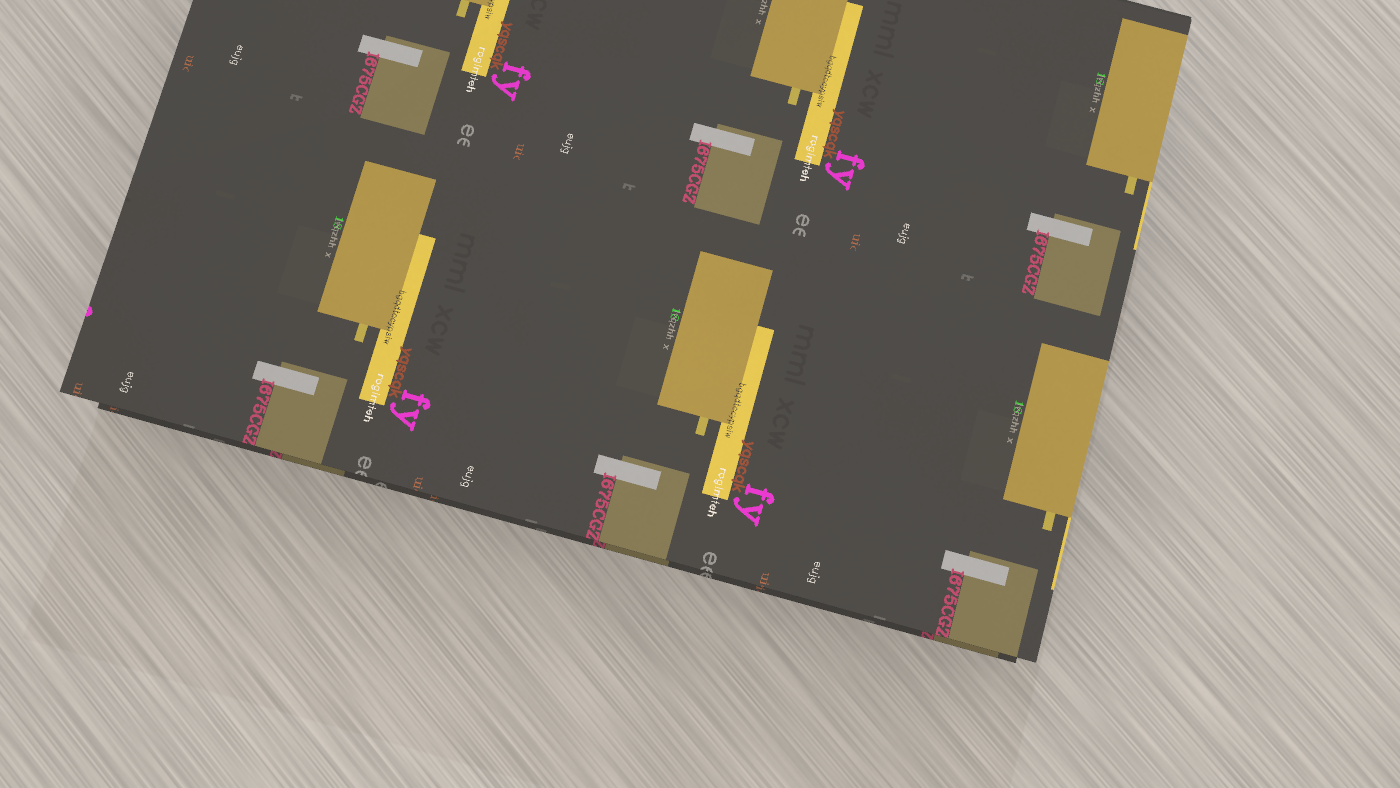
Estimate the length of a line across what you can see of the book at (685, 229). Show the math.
Actual size ≈ 19.3 cm
Edges: (161, 92), (1113, 342)
Apparent size = sqrt((1113 - 161)^2 + (342 - 92)^2) = 984 px
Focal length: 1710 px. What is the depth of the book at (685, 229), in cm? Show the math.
Distance = focal length * actual size / apparent size = 1710 * 19.3 / 984 = 33.5 cm
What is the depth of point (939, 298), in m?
0.331
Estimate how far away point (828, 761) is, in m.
0.339
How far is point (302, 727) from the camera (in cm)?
34.0
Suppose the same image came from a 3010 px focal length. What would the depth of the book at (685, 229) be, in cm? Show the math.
Distance = focal length * actual size / apparent size = 3010 * 19.3 / 984 = 59.0 cm
